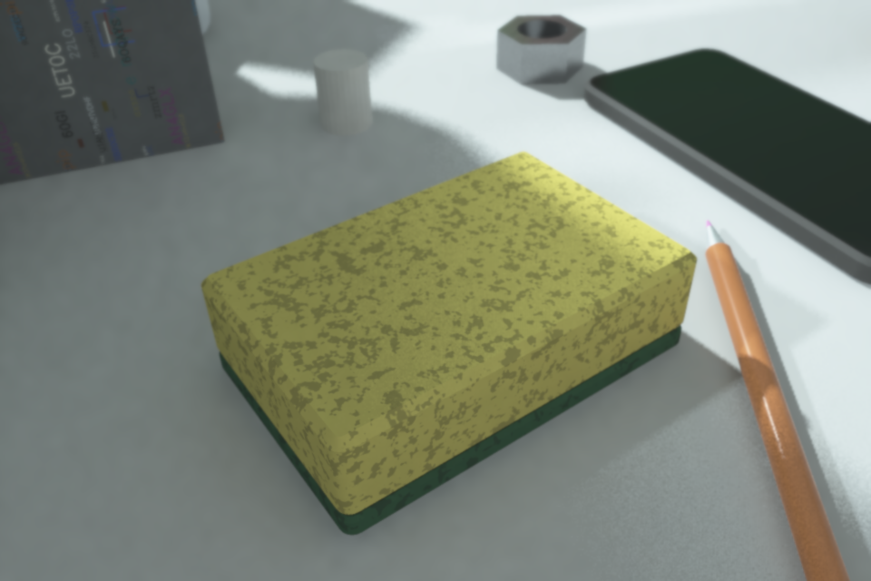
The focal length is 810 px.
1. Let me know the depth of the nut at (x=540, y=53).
roughly 324 mm
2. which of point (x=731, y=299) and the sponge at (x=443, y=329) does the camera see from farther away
point (x=731, y=299)
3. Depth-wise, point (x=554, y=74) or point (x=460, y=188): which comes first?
point (x=460, y=188)
